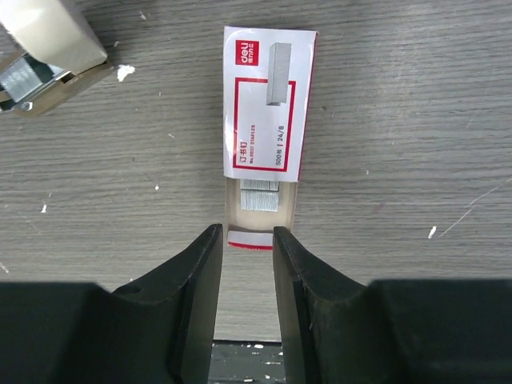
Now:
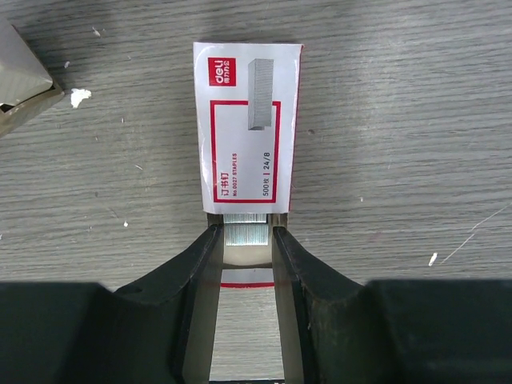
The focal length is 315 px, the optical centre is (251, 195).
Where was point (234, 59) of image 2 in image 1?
[257, 42]
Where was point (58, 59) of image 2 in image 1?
[109, 39]
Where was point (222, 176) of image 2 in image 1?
[241, 144]
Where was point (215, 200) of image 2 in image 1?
[234, 166]
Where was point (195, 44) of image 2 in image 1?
[226, 28]
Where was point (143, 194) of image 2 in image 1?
[174, 161]
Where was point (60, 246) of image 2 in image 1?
[99, 205]
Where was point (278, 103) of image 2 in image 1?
[294, 82]
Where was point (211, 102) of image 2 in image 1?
[236, 79]
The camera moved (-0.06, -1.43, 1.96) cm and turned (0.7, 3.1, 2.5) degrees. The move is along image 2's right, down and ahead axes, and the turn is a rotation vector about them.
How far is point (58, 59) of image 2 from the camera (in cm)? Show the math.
In image 1: (109, 39)
Lens distortion: small
Without the rotation = (109, 39) rotated by (-0.7, -3.1, -2.5) degrees = (82, 46)
Parallax in x = 82 - 58 = 24 px
Pixels from centre = 82 - 251 = -169 px
Depth = (focal length * move right - pixels from centre * move ahead) / parallax = (315 * (-0.06) - (-169) * 1.96) / 24 = (-18.9 - (-331.24)) / 24 = 312.34 / 24 = 13.0 cm
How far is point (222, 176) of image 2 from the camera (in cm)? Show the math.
In image 1: (241, 144)
Lens distortion: small
Without the rotation = (241, 144) rotated by (-0.7, -3.1, -2.5) degrees = (222, 149)
Parallax in y = 149 - 176 = -27 px
Pixels from centre = 149 - 195 = -46 px
Depth = (focal length * move down - pixels from centre * move ahead) / parallax = (315 * (-1.43) - (-46) * 1.96) / (-27) = (-450.45 - (-90.16)) / (-27) = -360.29 / (-27) = 13.3 cm
